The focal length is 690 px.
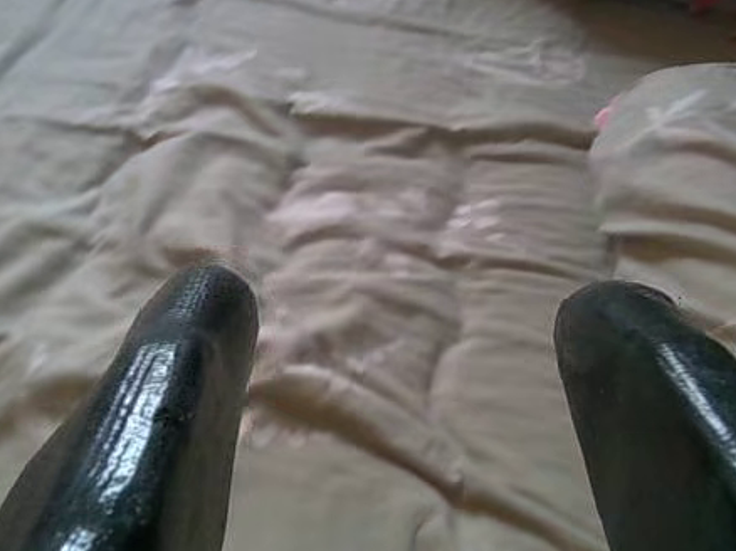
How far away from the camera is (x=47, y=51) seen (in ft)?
2.16

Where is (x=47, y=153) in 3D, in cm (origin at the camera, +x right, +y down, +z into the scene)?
(-27.3, -10.4, 56.3)

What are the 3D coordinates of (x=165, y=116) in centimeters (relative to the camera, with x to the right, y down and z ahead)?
(-18.7, -14.6, 61.1)

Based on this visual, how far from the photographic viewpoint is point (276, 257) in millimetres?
516

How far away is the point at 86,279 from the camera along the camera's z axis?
478mm

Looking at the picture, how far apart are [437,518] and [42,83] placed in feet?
1.74

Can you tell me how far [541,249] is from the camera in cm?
54.8

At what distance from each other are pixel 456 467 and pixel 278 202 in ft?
0.88

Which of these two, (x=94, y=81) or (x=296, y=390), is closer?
(x=296, y=390)

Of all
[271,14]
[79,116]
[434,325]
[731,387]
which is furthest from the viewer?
[271,14]

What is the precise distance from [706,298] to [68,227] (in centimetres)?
44.8

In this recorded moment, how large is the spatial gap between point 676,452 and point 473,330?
425 millimetres

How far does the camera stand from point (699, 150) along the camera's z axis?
472 millimetres

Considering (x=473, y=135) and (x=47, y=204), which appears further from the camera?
(x=473, y=135)

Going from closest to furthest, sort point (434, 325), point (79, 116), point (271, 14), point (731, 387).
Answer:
point (731, 387)
point (434, 325)
point (79, 116)
point (271, 14)

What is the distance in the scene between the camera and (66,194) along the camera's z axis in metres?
0.54

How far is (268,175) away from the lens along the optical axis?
578 millimetres

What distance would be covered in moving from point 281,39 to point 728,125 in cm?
44.8

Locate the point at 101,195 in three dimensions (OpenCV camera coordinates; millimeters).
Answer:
(-216, -65, 537)

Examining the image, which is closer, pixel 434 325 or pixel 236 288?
pixel 236 288

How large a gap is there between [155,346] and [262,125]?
0.57 meters

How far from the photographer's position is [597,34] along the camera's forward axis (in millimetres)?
786

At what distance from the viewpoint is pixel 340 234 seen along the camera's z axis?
54.0 cm
